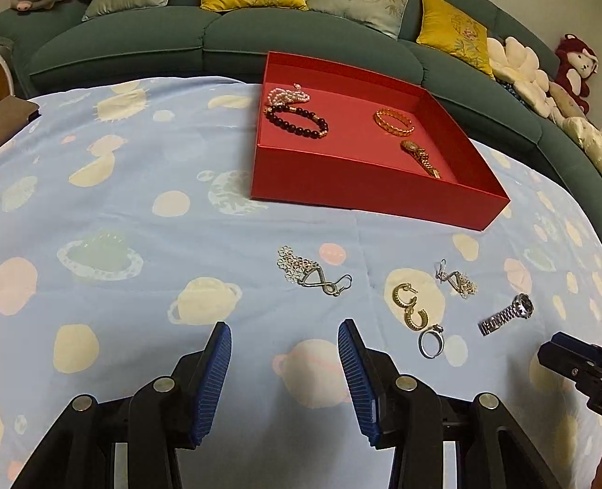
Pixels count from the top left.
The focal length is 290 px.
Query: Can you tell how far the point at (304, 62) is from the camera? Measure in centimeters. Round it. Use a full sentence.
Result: The range from the camera to the point at (304, 62) is 33 centimeters.
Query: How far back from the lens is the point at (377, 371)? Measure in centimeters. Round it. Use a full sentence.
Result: The z-distance from the camera to the point at (377, 371) is 9 centimeters.
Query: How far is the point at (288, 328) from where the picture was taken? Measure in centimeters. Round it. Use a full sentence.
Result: The estimated depth of the point at (288, 328) from the camera is 16 centimeters.
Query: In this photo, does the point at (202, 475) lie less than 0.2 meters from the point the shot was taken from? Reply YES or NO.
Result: YES
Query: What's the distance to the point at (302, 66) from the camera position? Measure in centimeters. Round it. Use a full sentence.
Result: From the viewpoint of this photo, the point at (302, 66) is 34 centimeters away.
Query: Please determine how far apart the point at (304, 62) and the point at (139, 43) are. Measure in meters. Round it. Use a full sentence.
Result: From the point at (304, 62) to the point at (139, 43) it is 0.68 meters.
